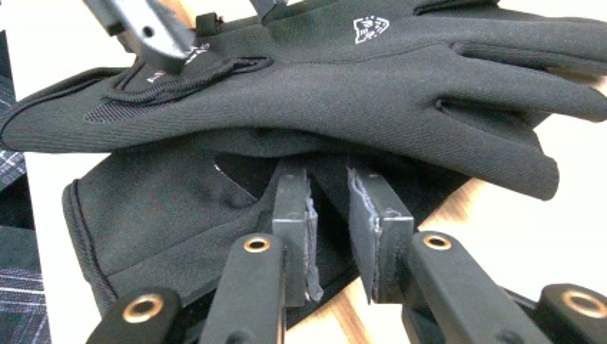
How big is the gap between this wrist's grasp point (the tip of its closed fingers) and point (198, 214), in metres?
0.049

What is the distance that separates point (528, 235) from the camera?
11.4 centimetres

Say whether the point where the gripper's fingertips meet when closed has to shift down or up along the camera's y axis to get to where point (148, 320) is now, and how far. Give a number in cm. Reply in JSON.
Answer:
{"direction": "down", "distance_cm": 1.8}

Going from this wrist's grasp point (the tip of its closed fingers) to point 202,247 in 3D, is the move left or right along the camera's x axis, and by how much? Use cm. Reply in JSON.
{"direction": "left", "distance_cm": 4.4}

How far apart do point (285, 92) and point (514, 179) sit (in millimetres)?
63

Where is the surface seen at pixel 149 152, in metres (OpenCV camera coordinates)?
(-0.069, -0.009, 0.139)

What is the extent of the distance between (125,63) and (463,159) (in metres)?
0.165

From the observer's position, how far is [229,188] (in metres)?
0.119

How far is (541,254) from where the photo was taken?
111 millimetres

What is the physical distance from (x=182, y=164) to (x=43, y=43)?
126mm

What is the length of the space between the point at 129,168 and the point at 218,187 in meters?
0.050

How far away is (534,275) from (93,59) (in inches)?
8.77

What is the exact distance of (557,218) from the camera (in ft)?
0.377

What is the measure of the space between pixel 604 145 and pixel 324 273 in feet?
0.401

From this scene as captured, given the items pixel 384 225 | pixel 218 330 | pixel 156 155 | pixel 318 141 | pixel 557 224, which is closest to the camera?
pixel 218 330

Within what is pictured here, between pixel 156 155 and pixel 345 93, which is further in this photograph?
pixel 156 155

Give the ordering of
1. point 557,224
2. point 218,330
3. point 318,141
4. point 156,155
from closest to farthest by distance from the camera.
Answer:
point 218,330
point 318,141
point 557,224
point 156,155

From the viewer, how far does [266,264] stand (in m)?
0.061

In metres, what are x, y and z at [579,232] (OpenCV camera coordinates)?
(0.100, 0.022, 0.112)

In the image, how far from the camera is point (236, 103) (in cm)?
8.2

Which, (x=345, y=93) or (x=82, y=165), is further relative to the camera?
(x=82, y=165)

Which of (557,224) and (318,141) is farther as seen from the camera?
(557,224)

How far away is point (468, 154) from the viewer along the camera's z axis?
79 mm

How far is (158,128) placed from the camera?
0.284 feet

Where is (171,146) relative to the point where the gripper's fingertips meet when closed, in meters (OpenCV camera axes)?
(-0.067, -0.018, 0.025)

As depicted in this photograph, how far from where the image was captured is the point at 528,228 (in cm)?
11.5

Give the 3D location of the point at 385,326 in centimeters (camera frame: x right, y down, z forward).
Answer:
(2.5, 4.6, 9.2)
